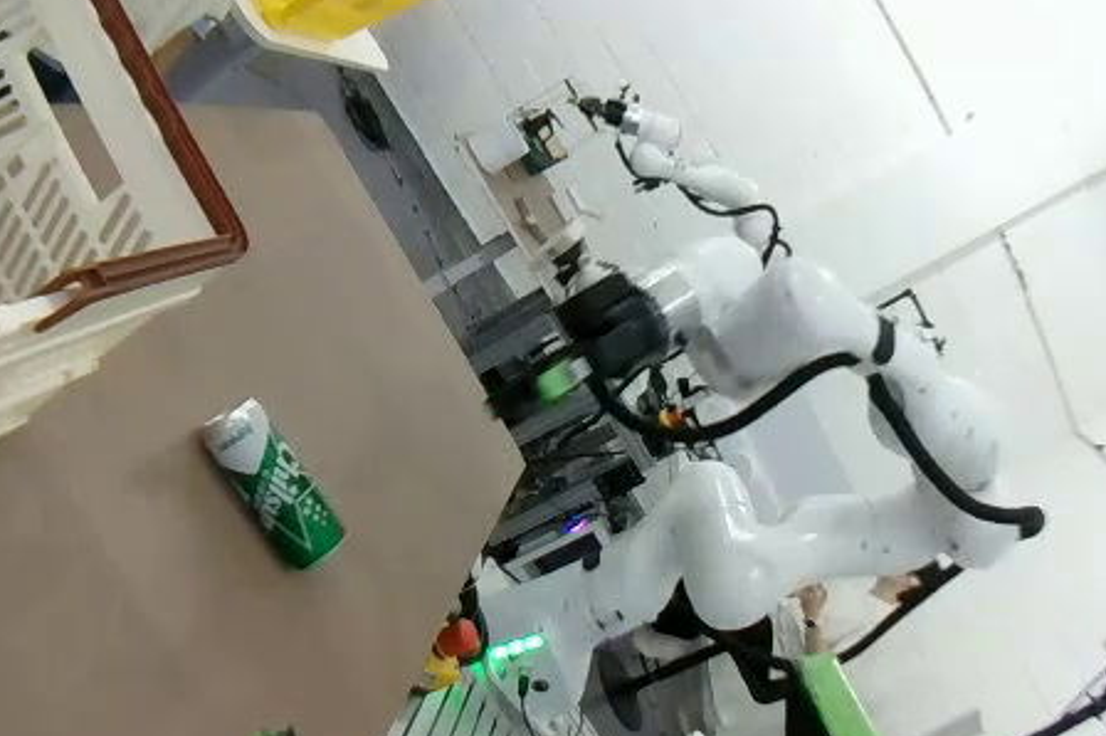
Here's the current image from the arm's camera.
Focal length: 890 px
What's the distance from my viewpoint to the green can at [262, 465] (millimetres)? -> The green can at [262, 465] sits about 652 mm away.
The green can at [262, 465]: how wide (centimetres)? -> Close to 4.9 cm.
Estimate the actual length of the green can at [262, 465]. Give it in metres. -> 0.135 m, roughly.
